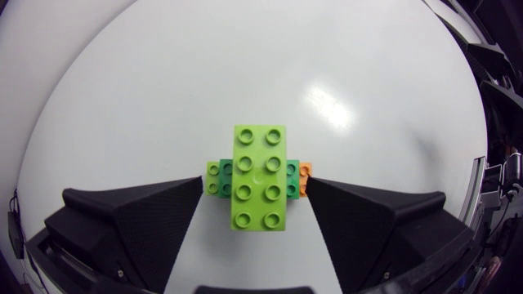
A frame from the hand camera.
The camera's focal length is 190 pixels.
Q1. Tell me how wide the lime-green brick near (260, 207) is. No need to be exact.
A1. Close to 0.03 m.

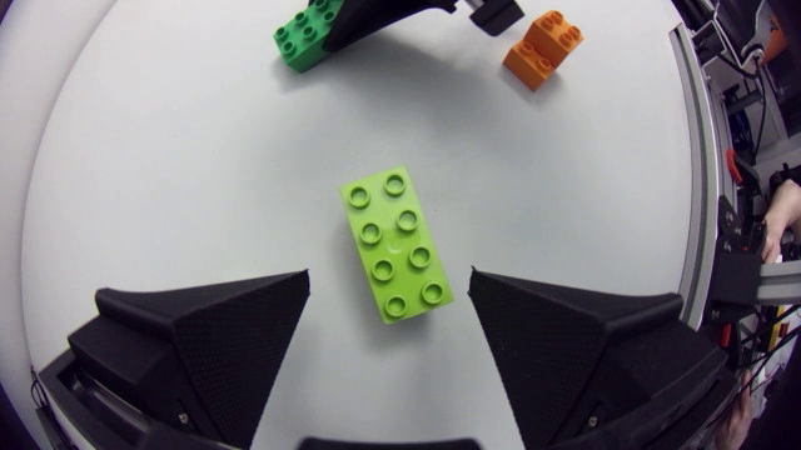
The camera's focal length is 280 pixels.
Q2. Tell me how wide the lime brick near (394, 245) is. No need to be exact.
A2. Close to 0.03 m.

